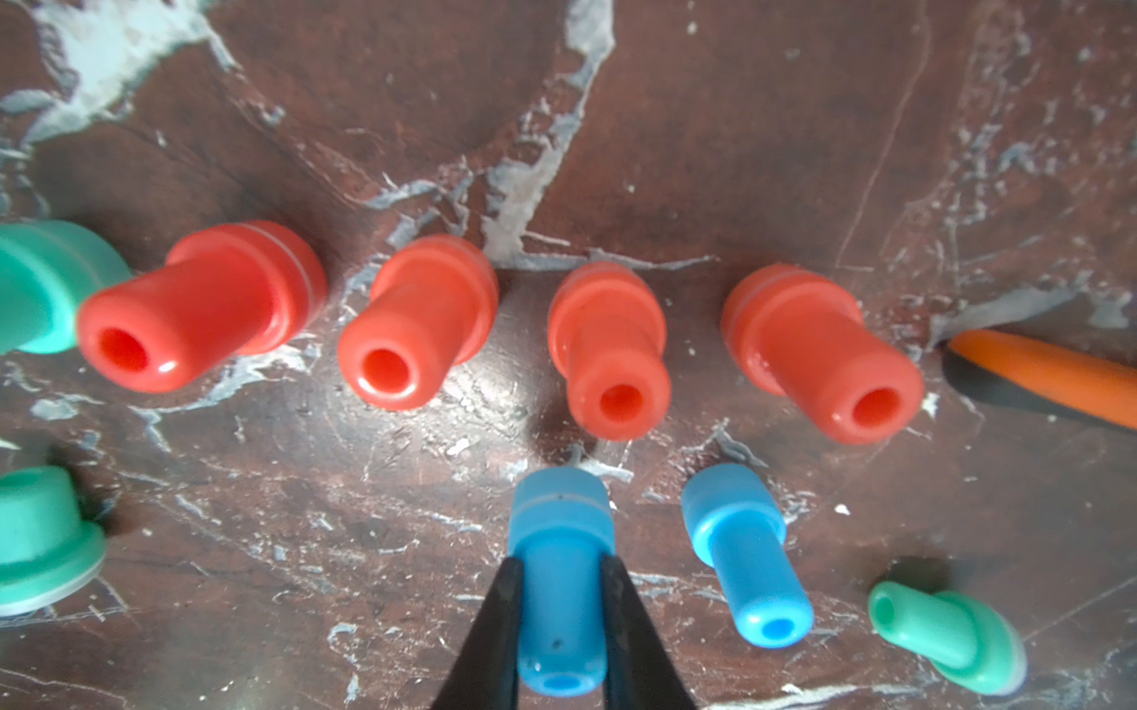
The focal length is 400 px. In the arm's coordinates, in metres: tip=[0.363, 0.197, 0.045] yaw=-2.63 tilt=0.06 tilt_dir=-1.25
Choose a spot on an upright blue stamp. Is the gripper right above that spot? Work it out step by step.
Upright blue stamp: pixel (561, 522)
Spot straight below the gripper: (561, 576)
Error right in the picture: about 0.000 m
Error up in the picture: about 0.014 m
Picture right, in the arm's axes = (cos(yaw), sin(yaw)) = (cos(-2.63), sin(-2.63)) = (-0.872, -0.490)
Picture up, in the arm's axes = (-sin(yaw), cos(yaw)) = (0.490, -0.872)
Move = error right * picture right + error up * picture up = 0.000 * (-0.872, -0.490) + 0.014 * (0.490, -0.872) = (0.007, -0.012) m
New position = tip + move = (0.363, 0.197) + (0.007, -0.012) = (0.370, 0.185) m
Length of the move = sqrt(0.007^2 + (-0.012)^2) = 0.014 m
Lined up (within 0.02 m)? 0.014 < 0.02, so yes
